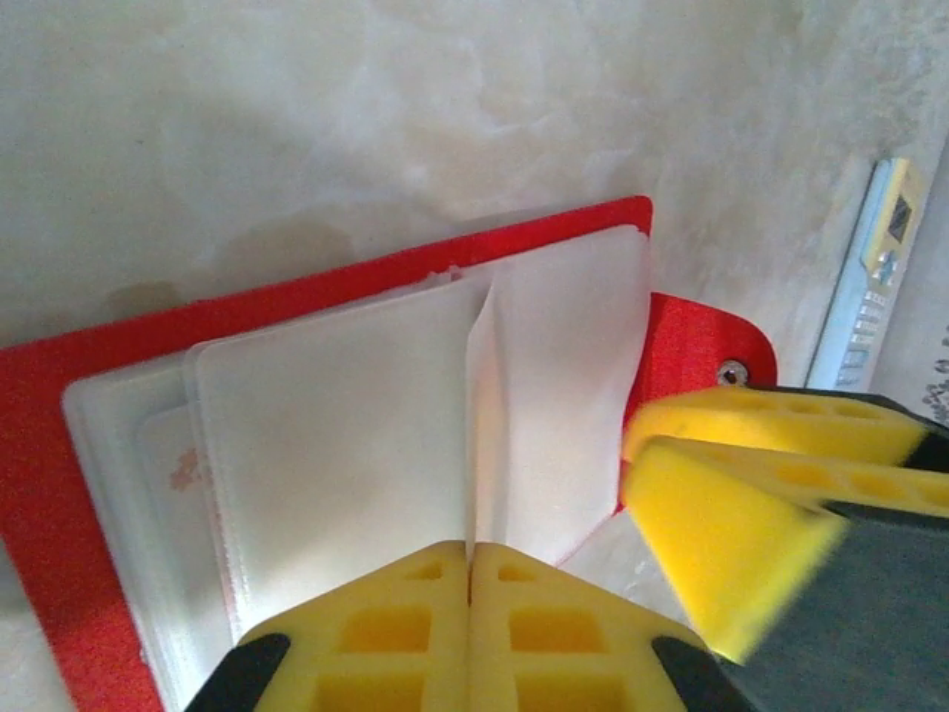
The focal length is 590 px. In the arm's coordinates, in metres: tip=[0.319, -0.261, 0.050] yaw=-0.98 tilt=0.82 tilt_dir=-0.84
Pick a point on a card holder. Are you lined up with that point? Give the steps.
Card holder: at (52, 505)
Where the gripper would land if it went straight down: (360, 502)
Gap right in the image ≈ -0.045 m
Gap up in the image ≈ 0.018 m
Image right, in the arm's axes = (cos(yaw), sin(yaw)) = (cos(-0.98), sin(-0.98)) = (0.557, -0.830)
Image up, in the arm's axes = (-sin(yaw), cos(yaw)) = (0.830, 0.557)
Move = gap right × image right + gap up × image up = -0.045 × (0.557, -0.830) + 0.018 × (0.830, 0.557) = (-0.010, 0.047) m
New position = tip + move = (0.319, -0.261) + (-0.010, 0.047) = (0.309, -0.214) m
Distance to move = √((-0.010)² + 0.047²) = 0.048 m
Lined up (within 0.02 m)? 0.048 ≥ 0.02, so no
